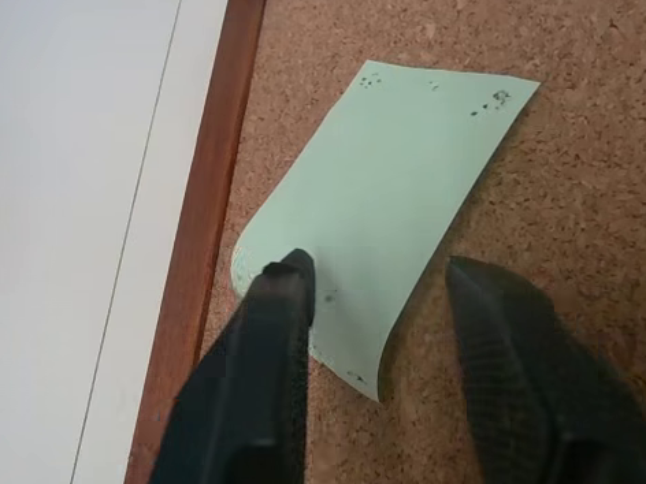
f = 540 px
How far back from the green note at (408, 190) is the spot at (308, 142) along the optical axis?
3 centimetres
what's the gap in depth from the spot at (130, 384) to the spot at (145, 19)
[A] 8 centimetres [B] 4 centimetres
A
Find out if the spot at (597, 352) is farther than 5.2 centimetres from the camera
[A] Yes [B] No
A
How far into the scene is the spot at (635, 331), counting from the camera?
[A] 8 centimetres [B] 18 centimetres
A
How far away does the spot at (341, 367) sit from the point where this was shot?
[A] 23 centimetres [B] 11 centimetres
B
